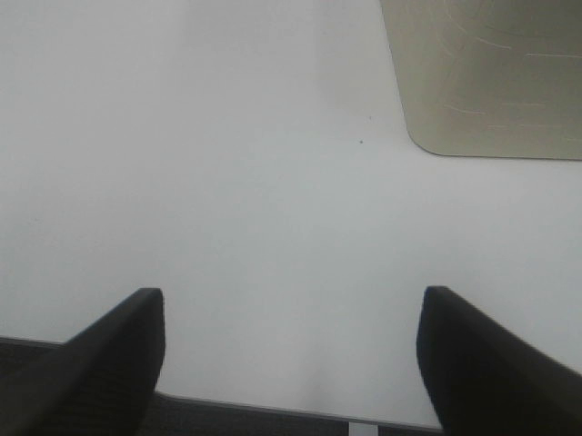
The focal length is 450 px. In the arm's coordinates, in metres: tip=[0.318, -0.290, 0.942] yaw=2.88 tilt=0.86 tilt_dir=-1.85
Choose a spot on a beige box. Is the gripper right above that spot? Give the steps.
Beige box: at (492, 73)
Going straight down, the gripper lands at: (277, 399)
Offset right in the picture ≈ 0.155 m
Offset up in the picture ≈ 0.213 m
Picture right, in the arm's axes = (cos(yaw), sin(yaw)) = (cos(2.88), sin(2.88)) = (-0.966, 0.259)
Picture up, in the arm's axes = (-sin(yaw), cos(yaw)) = (-0.259, -0.966)
Move = offset right × picture right + offset up × picture up = 0.155 × (-0.966, 0.259) + 0.213 × (-0.259, -0.966) = (-0.205, -0.166) m
Goal = tip + move = (0.318, -0.290) + (-0.205, -0.166) = (0.113, -0.456) m
Distance to move = √((-0.205)² + (-0.166)²) = 0.264 m
Lined up (within 0.02 m)? 0.264 ≥ 0.02, so no
